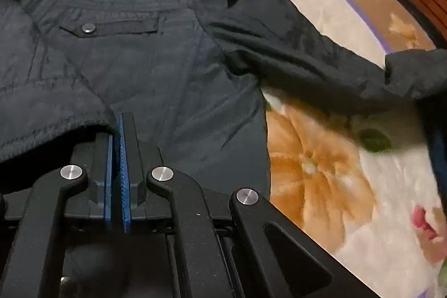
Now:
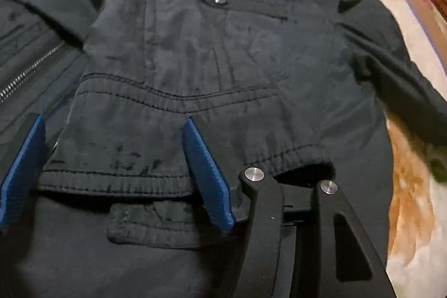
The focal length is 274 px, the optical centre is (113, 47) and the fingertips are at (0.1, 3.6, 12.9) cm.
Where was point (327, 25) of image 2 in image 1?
[196, 28]
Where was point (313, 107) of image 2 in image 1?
[167, 114]
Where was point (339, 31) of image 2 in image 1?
[209, 32]
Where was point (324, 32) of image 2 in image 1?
[190, 37]
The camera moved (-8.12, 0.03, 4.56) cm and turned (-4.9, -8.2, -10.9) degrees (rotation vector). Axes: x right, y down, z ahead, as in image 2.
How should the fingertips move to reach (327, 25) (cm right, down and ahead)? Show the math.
Match in image 1: (196, 28)
Lens distortion: too large to triangulate
Estimated depth ≈ 20.4 cm
Right of the camera ≈ 20.7 cm
Down from the camera ≈ -2.2 cm
Offset = (right, down, depth) - fingertips = (20.7, -2.2, 20.4) - (0.1, 3.6, 12.9) = (20.6, -5.8, 7.5) cm
Would the fingertips close on that exact spot? no
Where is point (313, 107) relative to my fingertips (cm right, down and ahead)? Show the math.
Match in image 1: (167, 114)
Lens distortion: too large to triangulate
Estimated depth ≈ 14.7 cm
Right of the camera ≈ 13.7 cm
Down from the camera ≈ 4.1 cm
Offset = (right, down, depth) - fingertips = (13.7, 4.1, 14.7) - (0.1, 3.6, 12.9) = (13.6, 0.5, 1.8) cm
Would the fingertips close on that exact spot? no
